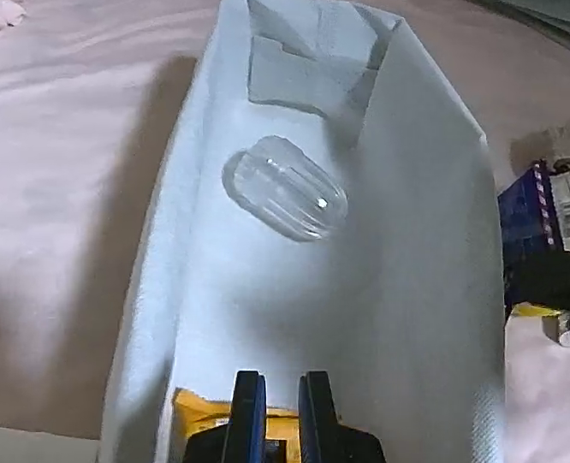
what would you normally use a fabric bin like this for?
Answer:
it's normally used for storing and organizing small things.
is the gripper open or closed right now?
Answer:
it's open, with a gap between the two black fingers.
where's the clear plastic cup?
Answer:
inside the pale fabric bin
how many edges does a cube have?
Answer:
twelve edges
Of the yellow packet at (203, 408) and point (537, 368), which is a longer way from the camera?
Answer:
point (537, 368)
